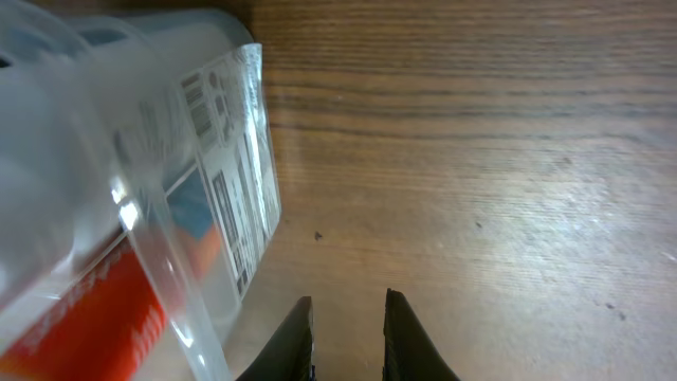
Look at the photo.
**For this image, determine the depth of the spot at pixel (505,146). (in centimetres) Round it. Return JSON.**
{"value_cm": 15}

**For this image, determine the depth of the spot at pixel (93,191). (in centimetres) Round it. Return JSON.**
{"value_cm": 8}

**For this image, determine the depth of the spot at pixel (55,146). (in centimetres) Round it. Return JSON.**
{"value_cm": 7}

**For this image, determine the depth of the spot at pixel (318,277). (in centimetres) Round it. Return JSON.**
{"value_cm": 22}

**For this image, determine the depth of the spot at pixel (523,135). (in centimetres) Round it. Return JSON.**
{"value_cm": 15}

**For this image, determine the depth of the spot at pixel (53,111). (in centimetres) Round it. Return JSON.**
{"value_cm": 7}

